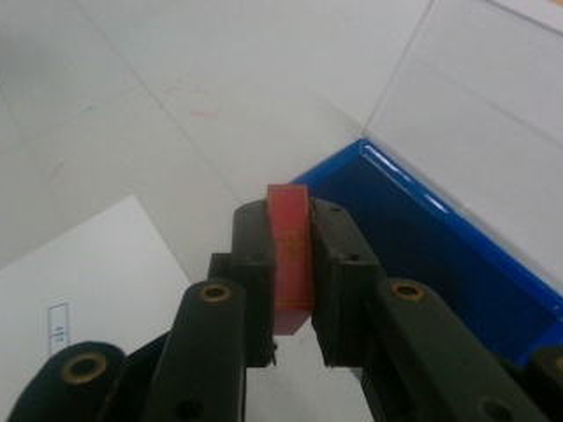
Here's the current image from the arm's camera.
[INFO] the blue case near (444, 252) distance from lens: 18.5 cm.
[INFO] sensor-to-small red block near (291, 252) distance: 9.5 cm.
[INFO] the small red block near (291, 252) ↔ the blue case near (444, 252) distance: 11.6 cm.
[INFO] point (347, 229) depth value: 9.0 cm.
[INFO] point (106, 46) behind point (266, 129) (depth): 5.4 cm.
